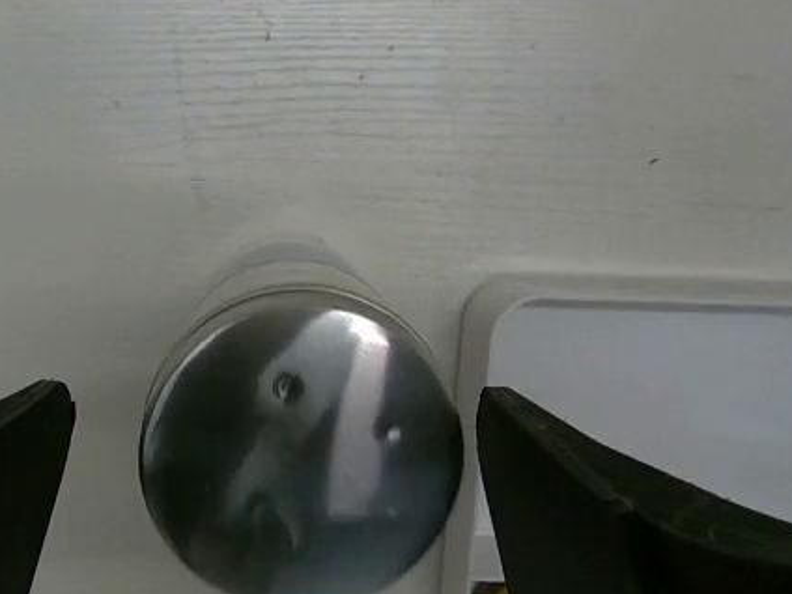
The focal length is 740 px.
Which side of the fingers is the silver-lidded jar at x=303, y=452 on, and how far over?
Right by 7 mm
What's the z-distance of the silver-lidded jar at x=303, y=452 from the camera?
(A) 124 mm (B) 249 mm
(A)
